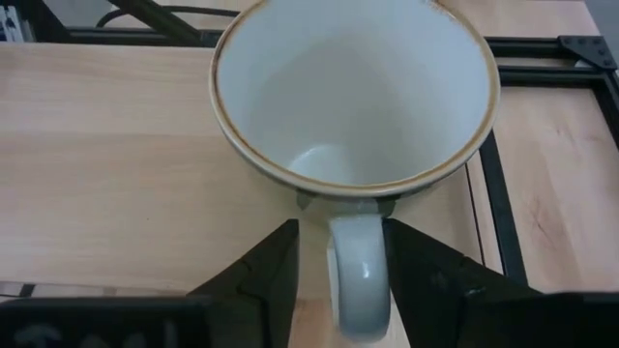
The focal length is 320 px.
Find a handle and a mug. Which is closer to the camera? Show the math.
Handle: pixel (364, 305), depth ≈ 9.2 cm
Mug: pixel (355, 80), depth ≈ 16.2 cm
Depths: 9.2 < 16.2
Closer to the camera: handle
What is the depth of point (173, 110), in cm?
24.3
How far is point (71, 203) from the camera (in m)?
0.210
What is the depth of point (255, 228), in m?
0.202
